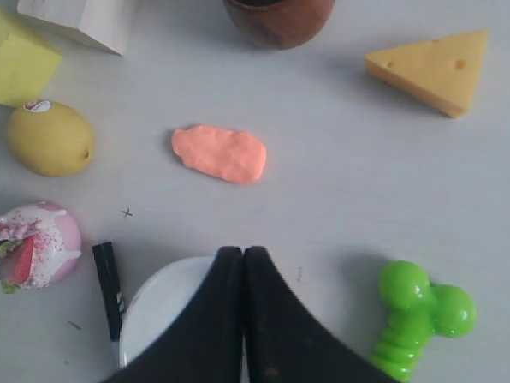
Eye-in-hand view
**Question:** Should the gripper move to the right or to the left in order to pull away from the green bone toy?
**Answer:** Left.

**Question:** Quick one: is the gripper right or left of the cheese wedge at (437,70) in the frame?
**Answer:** Left.

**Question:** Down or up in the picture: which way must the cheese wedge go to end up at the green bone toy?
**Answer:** Down.

